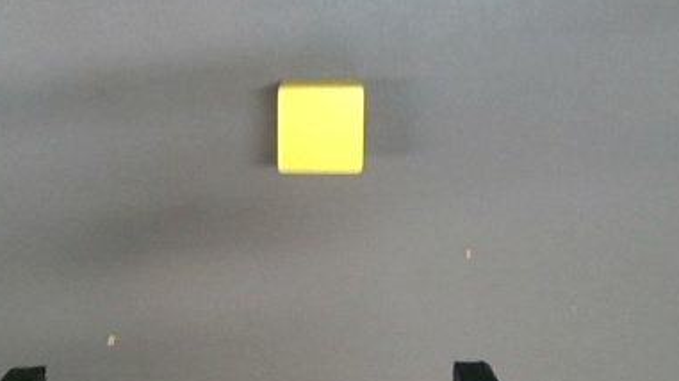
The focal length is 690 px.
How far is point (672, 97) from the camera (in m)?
0.435
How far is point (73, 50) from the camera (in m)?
0.438
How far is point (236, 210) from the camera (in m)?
0.452
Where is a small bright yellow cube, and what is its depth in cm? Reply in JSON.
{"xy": [318, 113], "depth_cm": 39.4}
